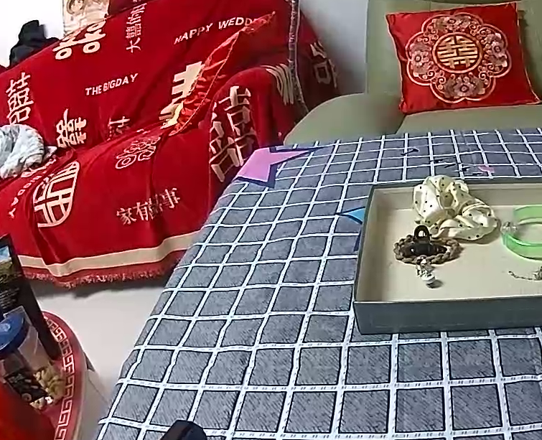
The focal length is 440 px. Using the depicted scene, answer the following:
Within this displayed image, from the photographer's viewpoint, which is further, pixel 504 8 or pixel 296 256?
pixel 504 8

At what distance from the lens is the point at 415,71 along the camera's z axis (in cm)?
122.7

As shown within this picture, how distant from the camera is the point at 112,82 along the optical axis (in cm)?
188.7

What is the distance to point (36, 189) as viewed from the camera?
1.54m

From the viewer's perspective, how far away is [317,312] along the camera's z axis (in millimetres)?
392

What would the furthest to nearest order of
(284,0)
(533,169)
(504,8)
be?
1. (284,0)
2. (504,8)
3. (533,169)

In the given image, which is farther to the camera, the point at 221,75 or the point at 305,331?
the point at 221,75

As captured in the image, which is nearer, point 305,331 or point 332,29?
point 305,331

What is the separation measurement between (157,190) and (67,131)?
0.94 metres

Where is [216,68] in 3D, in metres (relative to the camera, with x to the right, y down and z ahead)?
(-0.182, -0.453, 1.278)

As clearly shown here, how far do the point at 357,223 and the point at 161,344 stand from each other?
0.26 m

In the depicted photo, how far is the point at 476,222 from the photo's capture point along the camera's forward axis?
0.42m

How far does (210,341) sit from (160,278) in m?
1.26

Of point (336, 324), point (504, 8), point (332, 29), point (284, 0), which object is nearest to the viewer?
point (336, 324)

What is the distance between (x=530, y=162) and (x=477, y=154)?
0.275ft

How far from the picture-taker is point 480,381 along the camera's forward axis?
276 millimetres

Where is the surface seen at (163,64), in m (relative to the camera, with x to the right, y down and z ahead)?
(-0.487, -0.666, 1.788)

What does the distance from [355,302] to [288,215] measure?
0.25 metres

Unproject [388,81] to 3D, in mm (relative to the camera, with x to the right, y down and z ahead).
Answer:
(358, -464, 1375)

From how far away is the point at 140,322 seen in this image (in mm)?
1420

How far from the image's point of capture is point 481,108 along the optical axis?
1.12 meters

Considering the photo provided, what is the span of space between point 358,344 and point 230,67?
109.6 cm

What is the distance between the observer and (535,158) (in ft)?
1.87
